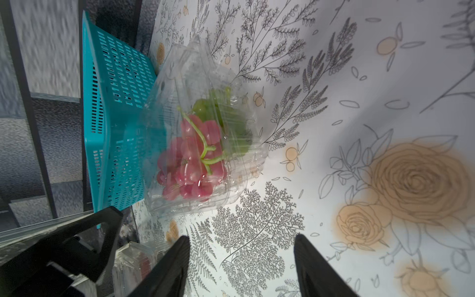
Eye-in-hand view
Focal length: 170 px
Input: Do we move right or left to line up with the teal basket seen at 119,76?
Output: left
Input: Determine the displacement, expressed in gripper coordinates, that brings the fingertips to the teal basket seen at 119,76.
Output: left 18.3 centimeters; up 6.8 centimeters; forward 20.6 centimeters
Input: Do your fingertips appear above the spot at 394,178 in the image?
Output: no
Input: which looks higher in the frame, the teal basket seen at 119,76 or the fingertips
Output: the teal basket seen at 119,76
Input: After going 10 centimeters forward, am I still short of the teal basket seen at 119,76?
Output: yes
